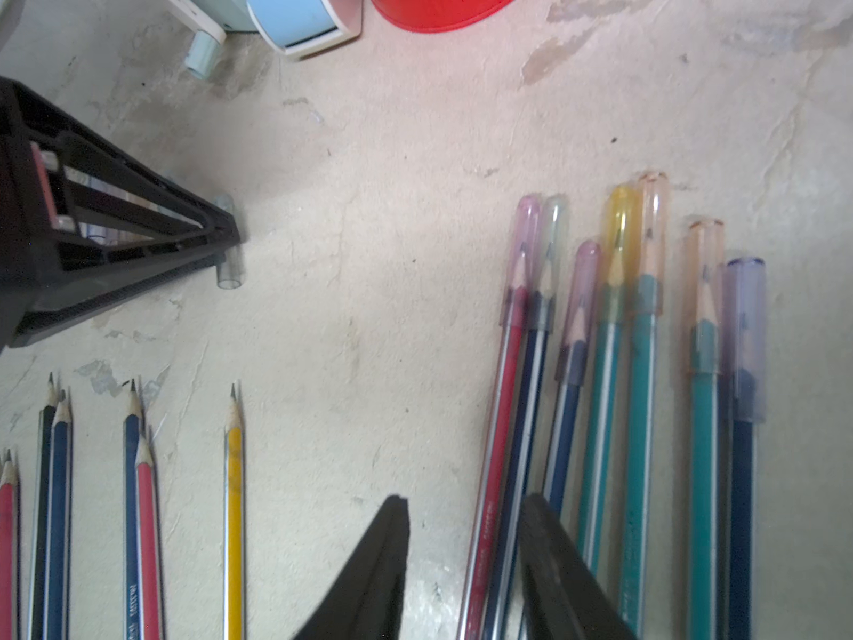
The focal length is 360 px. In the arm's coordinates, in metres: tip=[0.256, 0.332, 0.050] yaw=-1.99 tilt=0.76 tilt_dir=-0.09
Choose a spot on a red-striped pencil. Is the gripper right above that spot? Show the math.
Red-striped pencil: pixel (148, 556)
Where the gripper would land: (492, 498)
Gap right in the picture: about -0.156 m
Gap up in the picture: about -0.032 m
Picture right, in the arm's axes = (cos(yaw), sin(yaw)) = (cos(-1.99), sin(-1.99)) = (-0.407, -0.913)
Picture up, in the arm's axes = (-sin(yaw), cos(yaw)) = (0.913, -0.407)
Move = gap right * picture right + gap up * picture up = -0.156 * (-0.407, -0.913) + (-0.032) * (0.913, -0.407) = (0.034, 0.155) m
Target = tip + move = (0.256, 0.332) + (0.034, 0.155) = (0.290, 0.487) m
Length of the move = sqrt(0.034^2 + 0.155^2) = 0.159 m
Lined up (within 0.02 m)? 0.159 >= 0.02, so no
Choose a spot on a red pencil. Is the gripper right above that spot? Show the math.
Red pencil: pixel (525, 228)
Where the gripper would land: (492, 498)
Gap right in the picture: about 0.015 m
Gap up in the picture: about 0.091 m
Picture right, in the arm's axes = (cos(yaw), sin(yaw)) = (cos(-1.99), sin(-1.99)) = (-0.407, -0.913)
Picture up, in the arm's axes = (-sin(yaw), cos(yaw)) = (0.913, -0.407)
Move = gap right * picture right + gap up * picture up = 0.015 * (-0.407, -0.913) + 0.091 * (0.913, -0.407) = (0.077, -0.051) m
Target = tip + move = (0.256, 0.332) + (0.077, -0.051) = (0.333, 0.281) m
Length of the move = sqrt(0.077^2 + (-0.051)^2) = 0.092 m
Lined up (within 0.02 m)? 0.092 >= 0.02, so no
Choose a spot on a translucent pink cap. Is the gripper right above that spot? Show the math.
Translucent pink cap: pixel (745, 270)
Where the gripper would land: (492, 498)
Gap right in the picture: about 0.083 m
Gap up in the picture: about 0.067 m
Picture right, in the arm's axes = (cos(yaw), sin(yaw)) = (cos(-1.99), sin(-1.99)) = (-0.407, -0.913)
Picture up, in the arm's axes = (-sin(yaw), cos(yaw)) = (0.913, -0.407)
Move = gap right * picture right + gap up * picture up = 0.083 * (-0.407, -0.913) + 0.067 * (0.913, -0.407) = (0.027, -0.103) m
Target = tip + move = (0.256, 0.332) + (0.027, -0.103) = (0.283, 0.229) m
Length of the move = sqrt(0.027^2 + (-0.103)^2) = 0.106 m
Lined up (within 0.02 m)? 0.106 >= 0.02, so no
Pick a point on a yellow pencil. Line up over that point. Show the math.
Yellow pencil: pixel (233, 434)
Where the gripper would land: (492, 498)
Gap right in the picture: about -0.114 m
Gap up in the picture: about 0.018 m
Picture right, in the arm's axes = (cos(yaw), sin(yaw)) = (cos(-1.99), sin(-1.99)) = (-0.407, -0.913)
Picture up, in the arm's axes = (-sin(yaw), cos(yaw)) = (0.913, -0.407)
Move = gap right * picture right + gap up * picture up = -0.114 * (-0.407, -0.913) + 0.018 * (0.913, -0.407) = (0.063, 0.097) m
Target = tip + move = (0.256, 0.332) + (0.063, 0.097) = (0.319, 0.429) m
Length of the move = sqrt(0.063^2 + 0.097^2) = 0.116 m
Lined up before the move (within 0.02 m)? 0.116 >= 0.02, so no
